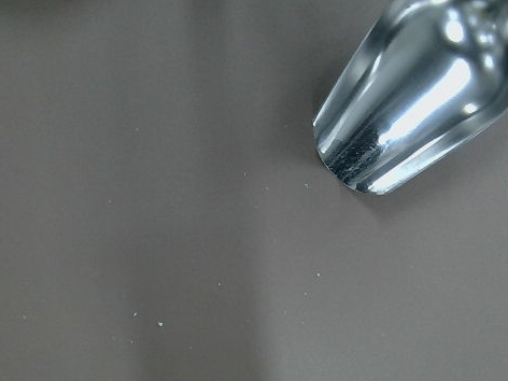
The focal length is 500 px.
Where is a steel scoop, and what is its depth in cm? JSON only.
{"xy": [429, 88], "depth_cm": 31.4}
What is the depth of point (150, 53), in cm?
35.0
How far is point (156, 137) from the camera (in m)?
0.352
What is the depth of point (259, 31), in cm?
34.5
